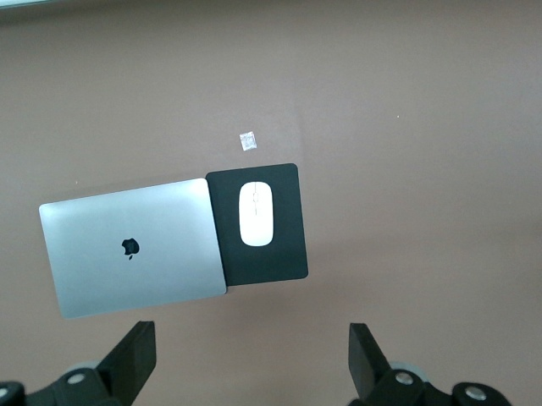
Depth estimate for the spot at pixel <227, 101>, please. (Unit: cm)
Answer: 56.9
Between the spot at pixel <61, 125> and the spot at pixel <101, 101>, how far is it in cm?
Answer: 8.4
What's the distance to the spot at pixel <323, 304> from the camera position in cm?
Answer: 59.8
